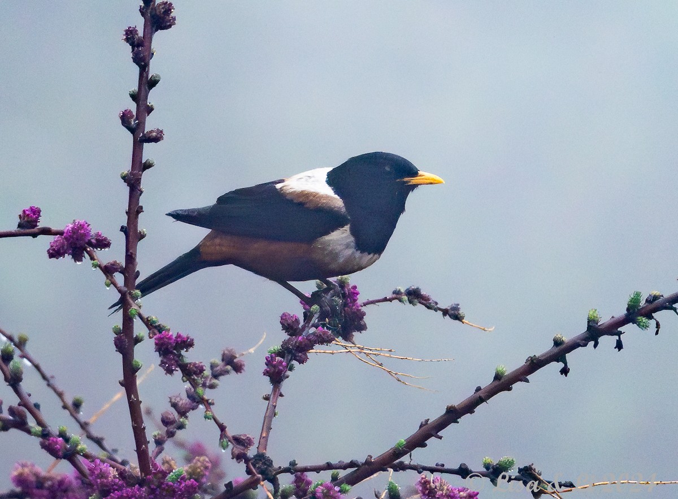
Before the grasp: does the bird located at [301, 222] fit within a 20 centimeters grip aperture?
yep
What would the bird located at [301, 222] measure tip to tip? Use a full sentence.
The object referred to as the bird located at [301, 222] is roughly 27.3 centimeters long.
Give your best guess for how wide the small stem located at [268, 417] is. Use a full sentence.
In reality, the small stem located at [268, 417] is 0.5 centimeters wide.
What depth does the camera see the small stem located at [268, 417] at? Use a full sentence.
The distance from the camera to the small stem located at [268, 417] is 56.0 centimeters.
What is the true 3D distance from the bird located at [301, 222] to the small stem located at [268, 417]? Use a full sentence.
The bird located at [301, 222] and the small stem located at [268, 417] are 20.6 centimeters apart.
